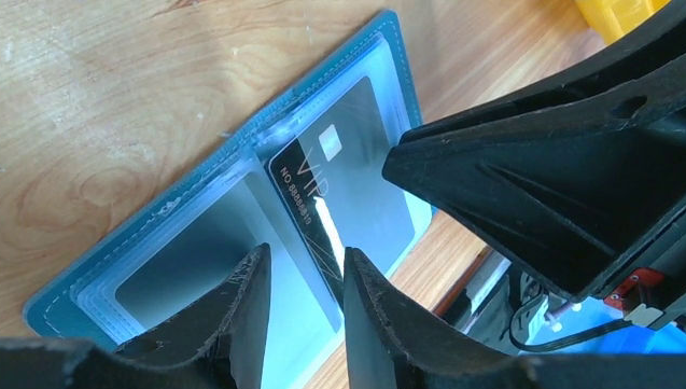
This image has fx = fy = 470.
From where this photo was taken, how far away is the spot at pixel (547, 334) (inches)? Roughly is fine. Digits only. 17
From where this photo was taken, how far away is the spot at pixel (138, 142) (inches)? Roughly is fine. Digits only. 5
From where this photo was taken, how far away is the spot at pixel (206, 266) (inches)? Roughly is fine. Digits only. 6
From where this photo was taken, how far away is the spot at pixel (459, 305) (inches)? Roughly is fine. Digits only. 12
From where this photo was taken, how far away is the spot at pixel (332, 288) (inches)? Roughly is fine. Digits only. 7
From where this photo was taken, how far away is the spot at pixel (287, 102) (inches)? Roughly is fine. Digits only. 6
